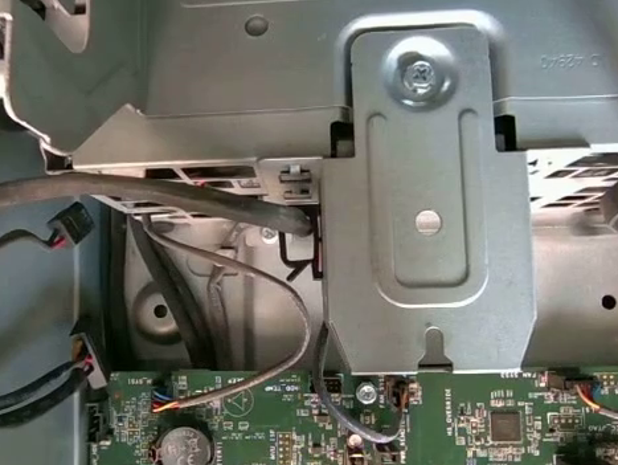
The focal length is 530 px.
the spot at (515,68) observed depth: 13.2 cm
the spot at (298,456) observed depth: 19.6 cm
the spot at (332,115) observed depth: 13.1 cm
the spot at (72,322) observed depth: 18.9 cm
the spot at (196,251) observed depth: 21.1 cm
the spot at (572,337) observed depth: 21.8 cm
